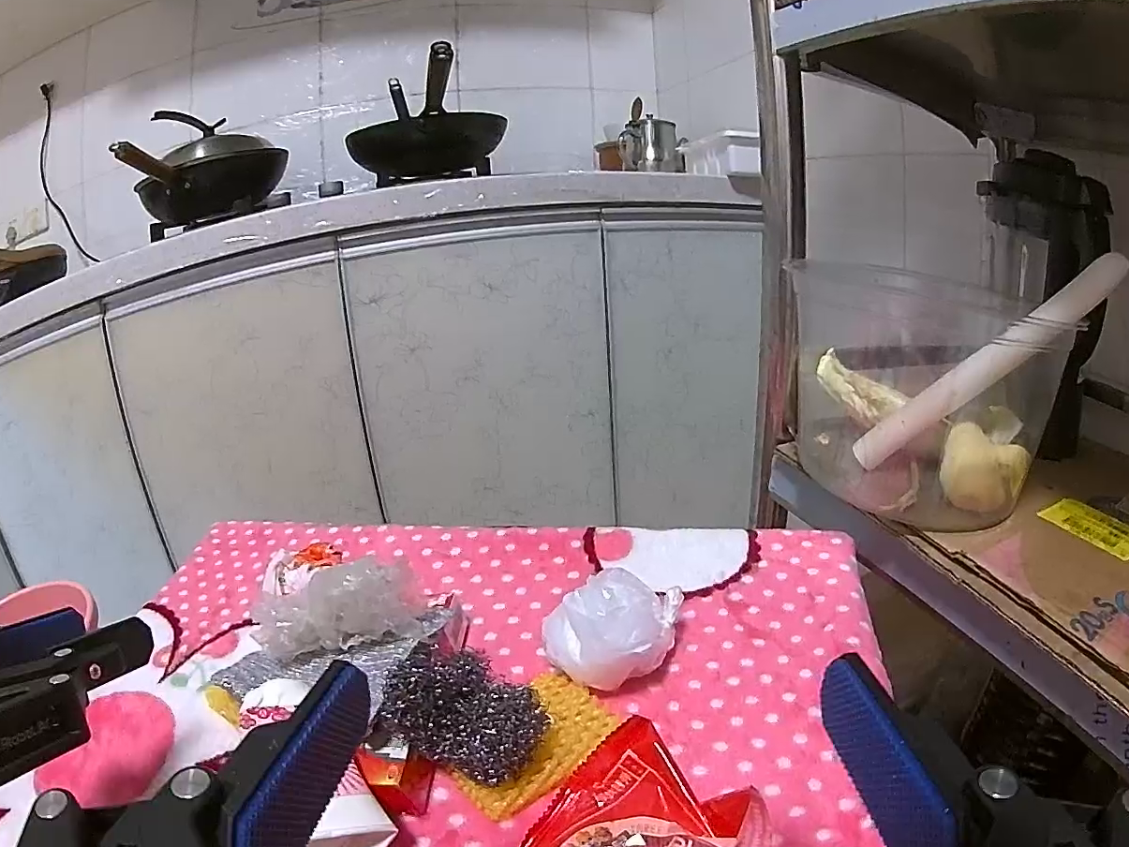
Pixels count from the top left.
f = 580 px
If this photo were placed immediately to the left of another photo, would the white rolling pin be closer to the join than to this photo's outer edge?
=> Yes
From the middle of the image, which direction, right or left, should a sideways sweep go so that it reaches the border having never met the white rolling pin?
=> Left
